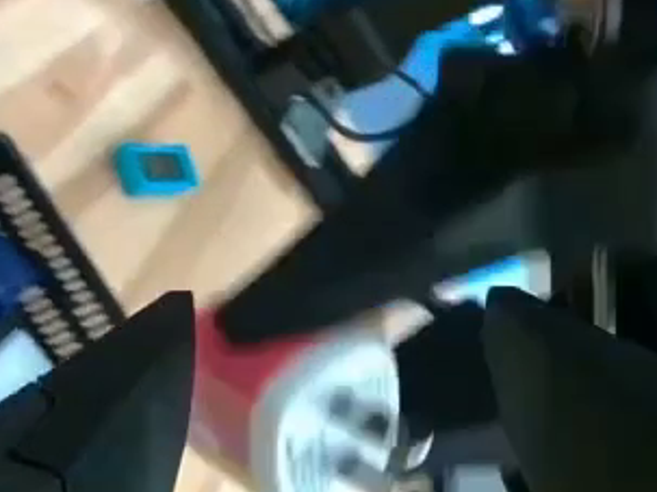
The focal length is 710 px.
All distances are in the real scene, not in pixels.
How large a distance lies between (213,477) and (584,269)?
0.344m

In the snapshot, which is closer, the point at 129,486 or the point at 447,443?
the point at 129,486

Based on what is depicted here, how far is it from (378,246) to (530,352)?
0.037 meters

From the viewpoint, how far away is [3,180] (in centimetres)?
33.8

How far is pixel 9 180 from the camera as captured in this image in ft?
1.109

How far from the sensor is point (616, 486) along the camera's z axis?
77 mm

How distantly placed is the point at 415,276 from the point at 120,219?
1.196 ft

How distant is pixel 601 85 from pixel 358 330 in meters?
0.058

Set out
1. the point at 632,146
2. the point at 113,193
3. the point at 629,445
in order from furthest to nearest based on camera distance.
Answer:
the point at 113,193 > the point at 632,146 > the point at 629,445

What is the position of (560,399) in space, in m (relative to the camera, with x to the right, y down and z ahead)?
(0.028, 0.018, 0.087)

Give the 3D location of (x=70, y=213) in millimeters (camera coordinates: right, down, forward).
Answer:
(-157, -20, 421)

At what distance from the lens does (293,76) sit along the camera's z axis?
0.607 metres

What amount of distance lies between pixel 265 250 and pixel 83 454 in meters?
0.523

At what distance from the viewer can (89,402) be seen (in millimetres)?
69

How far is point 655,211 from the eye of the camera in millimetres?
120

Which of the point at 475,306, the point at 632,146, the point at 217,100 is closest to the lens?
the point at 632,146

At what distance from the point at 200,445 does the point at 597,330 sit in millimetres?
73

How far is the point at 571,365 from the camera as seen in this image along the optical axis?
0.274 ft

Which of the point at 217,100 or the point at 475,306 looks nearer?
the point at 475,306

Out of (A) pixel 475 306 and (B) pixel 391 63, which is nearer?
(A) pixel 475 306

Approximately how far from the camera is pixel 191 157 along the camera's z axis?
544 mm

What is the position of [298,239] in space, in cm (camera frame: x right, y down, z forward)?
(-0.6, -0.1, 13.4)

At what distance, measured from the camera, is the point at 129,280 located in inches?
17.43
